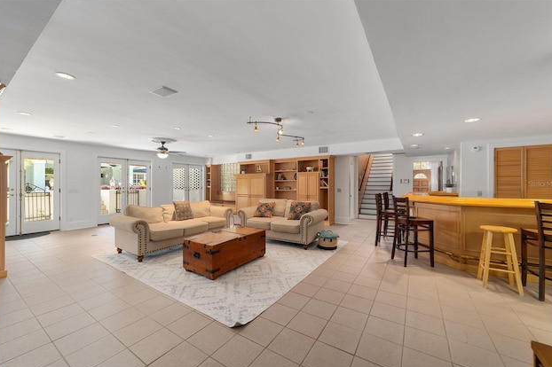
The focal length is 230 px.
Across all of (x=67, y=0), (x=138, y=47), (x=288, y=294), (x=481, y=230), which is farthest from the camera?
(x=481, y=230)

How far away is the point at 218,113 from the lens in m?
3.88

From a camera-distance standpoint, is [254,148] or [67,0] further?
[254,148]

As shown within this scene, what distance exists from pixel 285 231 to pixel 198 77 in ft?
11.0

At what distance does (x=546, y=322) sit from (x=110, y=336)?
401 centimetres

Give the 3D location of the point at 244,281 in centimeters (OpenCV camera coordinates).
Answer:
(-43, 133, 310)

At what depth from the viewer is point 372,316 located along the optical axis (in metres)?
2.28

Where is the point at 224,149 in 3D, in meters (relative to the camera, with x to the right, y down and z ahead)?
(-1.84, -1.22, 8.10)

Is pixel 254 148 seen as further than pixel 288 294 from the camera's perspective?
Yes

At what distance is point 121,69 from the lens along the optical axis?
239 centimetres

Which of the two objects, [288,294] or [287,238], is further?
[287,238]

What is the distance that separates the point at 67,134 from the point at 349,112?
255 inches

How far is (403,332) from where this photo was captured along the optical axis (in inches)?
80.0

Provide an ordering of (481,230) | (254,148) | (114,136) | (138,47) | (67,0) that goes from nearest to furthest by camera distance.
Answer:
(67,0), (138,47), (481,230), (114,136), (254,148)

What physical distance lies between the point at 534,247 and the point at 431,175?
806 centimetres

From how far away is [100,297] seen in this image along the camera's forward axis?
2660 millimetres

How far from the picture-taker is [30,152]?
6017 millimetres

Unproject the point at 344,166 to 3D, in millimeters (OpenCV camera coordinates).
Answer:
(2278, -573, 7529)

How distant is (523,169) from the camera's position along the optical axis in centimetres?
488

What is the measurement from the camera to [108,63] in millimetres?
2263

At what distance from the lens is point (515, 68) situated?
78.7 inches

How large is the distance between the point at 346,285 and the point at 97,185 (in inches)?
311

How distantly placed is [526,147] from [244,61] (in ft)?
20.5
